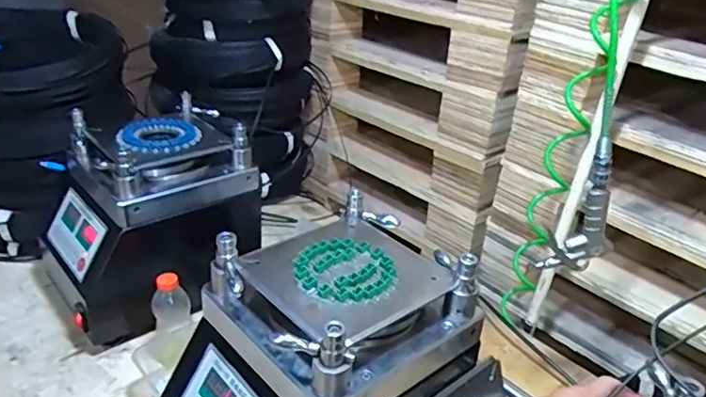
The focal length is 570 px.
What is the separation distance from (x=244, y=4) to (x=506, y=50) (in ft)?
1.68

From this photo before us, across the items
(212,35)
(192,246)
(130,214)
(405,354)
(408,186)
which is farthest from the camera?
(408,186)

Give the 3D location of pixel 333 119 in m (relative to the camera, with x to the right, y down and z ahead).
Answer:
(-0.045, -0.188, 1.354)

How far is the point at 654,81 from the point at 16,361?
1.15 metres

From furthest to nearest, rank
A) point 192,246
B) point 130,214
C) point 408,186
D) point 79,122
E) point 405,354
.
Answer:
point 408,186, point 192,246, point 79,122, point 130,214, point 405,354

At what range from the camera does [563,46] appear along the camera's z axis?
34.93 inches

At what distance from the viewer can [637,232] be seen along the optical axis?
0.86 metres

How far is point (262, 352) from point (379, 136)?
43.34 inches

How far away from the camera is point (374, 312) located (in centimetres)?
52.8

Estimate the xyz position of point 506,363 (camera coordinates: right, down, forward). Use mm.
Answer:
(242, 259, 878)

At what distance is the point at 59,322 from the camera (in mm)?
892

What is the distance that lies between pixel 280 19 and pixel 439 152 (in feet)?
1.41

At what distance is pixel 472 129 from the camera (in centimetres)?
105.7

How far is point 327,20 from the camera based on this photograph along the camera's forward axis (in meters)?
1.27

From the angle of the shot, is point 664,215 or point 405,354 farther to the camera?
point 664,215

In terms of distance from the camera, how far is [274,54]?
3.784ft

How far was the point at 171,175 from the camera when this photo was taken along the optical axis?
2.743 feet

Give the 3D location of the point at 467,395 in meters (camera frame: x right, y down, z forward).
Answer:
(0.126, 0.217, 0.616)

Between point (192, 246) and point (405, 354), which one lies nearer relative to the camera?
point (405, 354)

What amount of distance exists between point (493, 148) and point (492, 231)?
0.16 metres

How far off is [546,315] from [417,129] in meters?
0.46

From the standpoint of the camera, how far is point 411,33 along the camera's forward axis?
5.481 ft

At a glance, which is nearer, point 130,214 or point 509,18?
point 130,214
